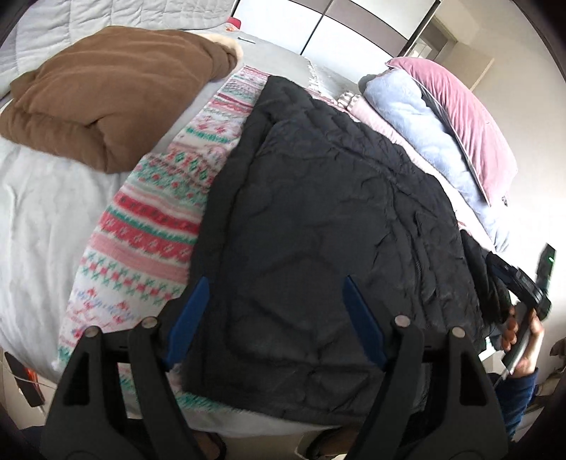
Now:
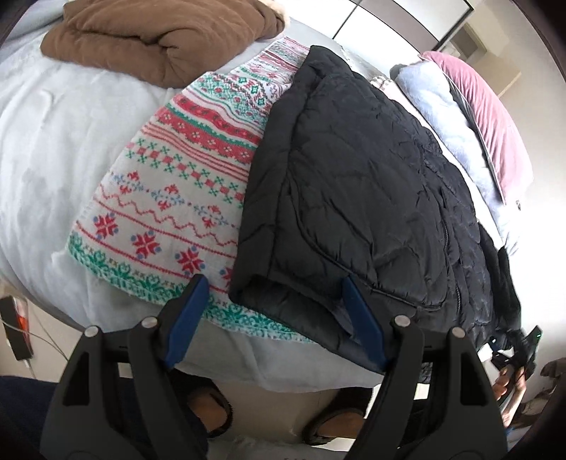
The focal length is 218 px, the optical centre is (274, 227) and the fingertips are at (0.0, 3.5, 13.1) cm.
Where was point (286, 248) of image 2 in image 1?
[215, 362]
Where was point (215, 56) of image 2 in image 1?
[152, 131]
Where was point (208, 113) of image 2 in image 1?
[147, 210]
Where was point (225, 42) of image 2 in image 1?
[162, 111]
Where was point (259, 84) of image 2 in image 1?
[199, 156]
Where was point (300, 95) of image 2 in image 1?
[244, 158]
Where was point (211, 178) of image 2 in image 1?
[155, 287]
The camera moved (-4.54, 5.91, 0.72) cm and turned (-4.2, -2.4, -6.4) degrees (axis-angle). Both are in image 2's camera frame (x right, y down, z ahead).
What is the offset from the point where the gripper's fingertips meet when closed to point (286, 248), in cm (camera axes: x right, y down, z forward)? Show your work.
Same point in image 1: (215, 362)
Lens distortion: too large to triangulate
Depth ≈ 12.2 cm
Right of the camera = (x - centre x) * depth / focal length = (286 - 274) * 12.2 / 218 = 0.7 cm
Down from the camera = (y - centre y) * depth / focal length = (248 - 227) * 12.2 / 218 = 1.2 cm
Offset = (right, down, depth) - fingertips = (0.7, 1.2, 12.2) - (0.0, 3.5, 13.1) = (0.7, -2.3, -0.9) cm
Is that point where the fingertips would close? no
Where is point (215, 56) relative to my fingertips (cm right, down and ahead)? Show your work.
Same point in image 1: (152, 131)
Lens distortion: too large to triangulate
Depth ≈ 18.6 cm
Right of the camera ≈ -6.8 cm
Down from the camera ≈ -19.6 cm
Offset = (right, down, depth) - fingertips = (-6.8, -19.6, 18.6) - (0.0, 3.5, 13.1) = (-6.8, -23.1, 5.5) cm
Is that point where the fingertips would close? no
